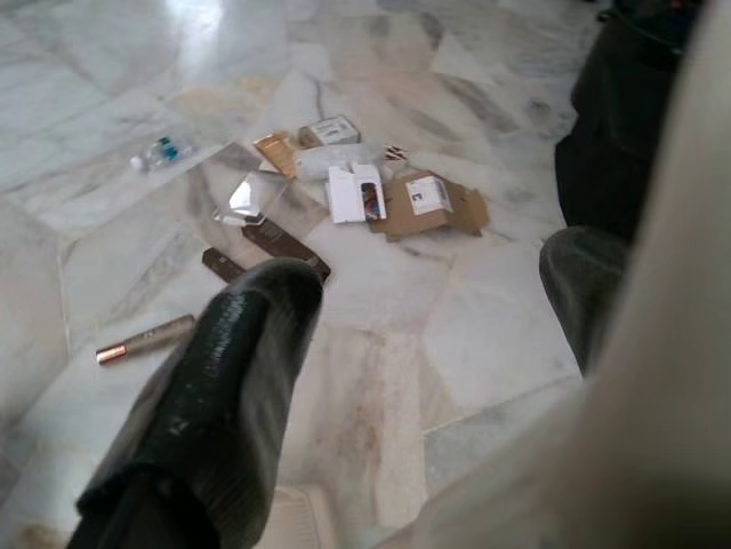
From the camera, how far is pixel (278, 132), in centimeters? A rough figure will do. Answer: 112 cm
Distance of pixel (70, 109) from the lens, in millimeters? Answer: 1074 mm
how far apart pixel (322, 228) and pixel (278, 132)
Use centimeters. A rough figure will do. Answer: 31 cm
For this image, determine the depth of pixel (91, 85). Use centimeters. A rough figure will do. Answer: 113 cm
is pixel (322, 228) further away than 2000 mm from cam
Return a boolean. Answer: false
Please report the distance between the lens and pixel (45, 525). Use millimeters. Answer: 644 mm
